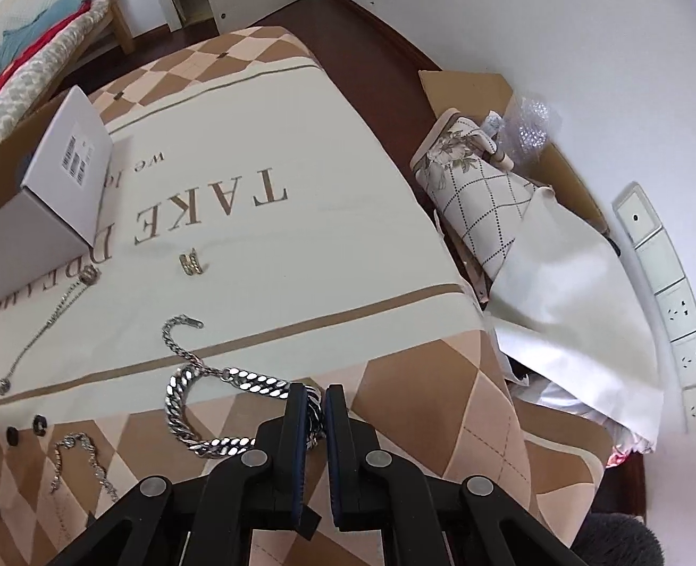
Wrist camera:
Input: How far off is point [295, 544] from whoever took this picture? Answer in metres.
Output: 0.104 metres
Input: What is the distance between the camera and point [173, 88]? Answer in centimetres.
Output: 23.9 centimetres
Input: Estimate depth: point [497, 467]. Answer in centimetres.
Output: 11.8 centimetres
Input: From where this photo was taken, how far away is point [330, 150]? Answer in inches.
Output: 7.6 inches
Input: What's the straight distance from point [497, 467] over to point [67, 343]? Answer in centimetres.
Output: 23.9 centimetres
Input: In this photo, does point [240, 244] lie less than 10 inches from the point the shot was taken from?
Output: yes
